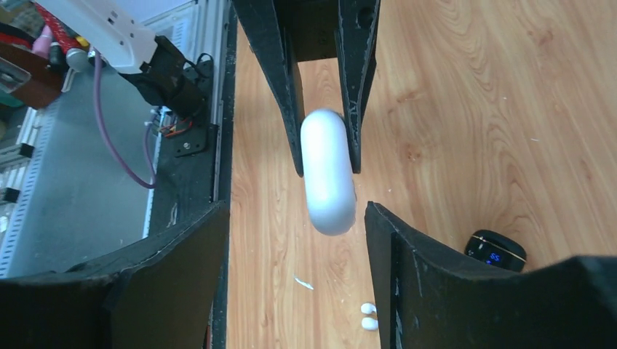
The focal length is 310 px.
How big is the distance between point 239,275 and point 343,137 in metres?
0.34

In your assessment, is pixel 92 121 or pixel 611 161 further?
pixel 92 121

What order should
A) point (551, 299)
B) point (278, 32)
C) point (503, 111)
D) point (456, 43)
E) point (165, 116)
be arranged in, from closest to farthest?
point (551, 299) → point (278, 32) → point (503, 111) → point (456, 43) → point (165, 116)

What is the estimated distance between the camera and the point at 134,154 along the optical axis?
1.962ft

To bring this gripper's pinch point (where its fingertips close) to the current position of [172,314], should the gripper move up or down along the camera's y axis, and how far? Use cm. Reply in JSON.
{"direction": "down", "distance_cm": 2.3}

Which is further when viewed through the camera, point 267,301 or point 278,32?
point 267,301

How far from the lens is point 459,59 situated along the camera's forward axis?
430mm

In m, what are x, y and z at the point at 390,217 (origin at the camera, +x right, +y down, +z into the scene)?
(0.032, 0.017, 0.117)

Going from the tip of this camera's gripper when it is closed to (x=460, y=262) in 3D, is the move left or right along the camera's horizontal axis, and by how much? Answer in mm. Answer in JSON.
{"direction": "right", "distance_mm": 43}

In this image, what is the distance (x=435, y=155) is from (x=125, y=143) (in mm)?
571

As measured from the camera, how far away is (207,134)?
540 millimetres

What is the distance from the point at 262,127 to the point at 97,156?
0.38 metres

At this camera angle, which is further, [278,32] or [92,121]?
[92,121]

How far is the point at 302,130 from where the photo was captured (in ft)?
0.52

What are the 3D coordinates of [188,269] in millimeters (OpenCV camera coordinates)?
(-38, 31, 100)

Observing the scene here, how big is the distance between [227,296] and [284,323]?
0.09 m

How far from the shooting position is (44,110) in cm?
78.1

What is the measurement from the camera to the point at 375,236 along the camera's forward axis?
0.12m

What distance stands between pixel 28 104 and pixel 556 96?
3.546ft

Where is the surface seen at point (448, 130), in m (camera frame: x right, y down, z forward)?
(0.184, -0.054, 0.400)

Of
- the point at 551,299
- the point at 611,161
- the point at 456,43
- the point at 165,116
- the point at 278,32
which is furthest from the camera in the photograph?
the point at 165,116

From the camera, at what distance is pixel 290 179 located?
457 millimetres

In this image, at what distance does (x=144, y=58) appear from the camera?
1.419 feet

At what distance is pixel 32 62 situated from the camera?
755 mm

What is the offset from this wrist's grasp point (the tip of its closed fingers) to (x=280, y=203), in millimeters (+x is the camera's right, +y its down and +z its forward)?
(-30, 26, 300)

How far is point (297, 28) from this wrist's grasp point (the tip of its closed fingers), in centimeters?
10.1

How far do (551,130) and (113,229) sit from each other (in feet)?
2.18
